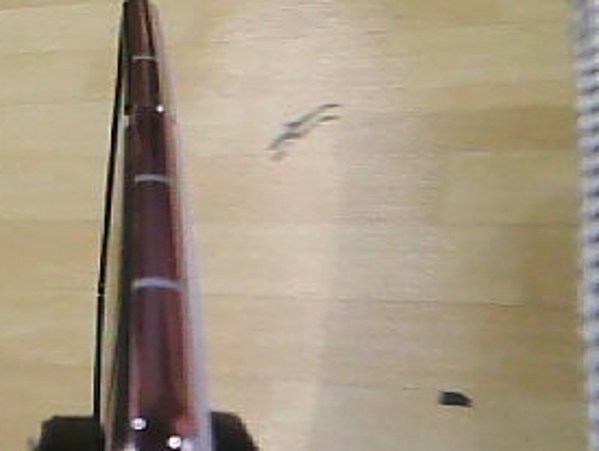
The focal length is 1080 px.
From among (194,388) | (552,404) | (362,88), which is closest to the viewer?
(194,388)

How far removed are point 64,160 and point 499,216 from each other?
2.255 ft

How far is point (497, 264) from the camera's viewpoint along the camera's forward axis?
144.8cm

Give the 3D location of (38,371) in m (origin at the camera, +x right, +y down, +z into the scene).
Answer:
(-0.363, 0.206, 1.471)

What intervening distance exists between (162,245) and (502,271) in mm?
1344

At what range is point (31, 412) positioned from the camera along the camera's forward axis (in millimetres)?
1430

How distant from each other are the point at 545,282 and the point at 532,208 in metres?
0.121

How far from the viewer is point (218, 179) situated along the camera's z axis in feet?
5.342

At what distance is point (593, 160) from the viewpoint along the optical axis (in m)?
0.818

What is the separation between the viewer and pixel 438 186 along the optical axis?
60.87 inches

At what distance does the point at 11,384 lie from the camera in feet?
4.806

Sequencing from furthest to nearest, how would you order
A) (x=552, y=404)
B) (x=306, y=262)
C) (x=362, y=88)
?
(x=362, y=88) > (x=306, y=262) > (x=552, y=404)

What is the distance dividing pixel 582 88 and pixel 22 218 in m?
1.021

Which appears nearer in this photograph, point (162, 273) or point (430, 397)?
point (162, 273)

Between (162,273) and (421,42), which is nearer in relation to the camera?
(162,273)

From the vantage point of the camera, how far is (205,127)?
5.592 ft

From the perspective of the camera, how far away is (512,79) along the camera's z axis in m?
1.645

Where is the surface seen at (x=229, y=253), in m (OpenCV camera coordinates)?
(-0.098, 0.041, 1.537)

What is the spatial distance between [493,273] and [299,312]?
0.253 meters

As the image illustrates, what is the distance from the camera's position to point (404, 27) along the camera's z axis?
1.758 m

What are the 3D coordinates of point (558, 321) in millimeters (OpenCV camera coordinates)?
(313, 118, 1381)

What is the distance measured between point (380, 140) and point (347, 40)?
23.2 centimetres

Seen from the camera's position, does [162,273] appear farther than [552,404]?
No
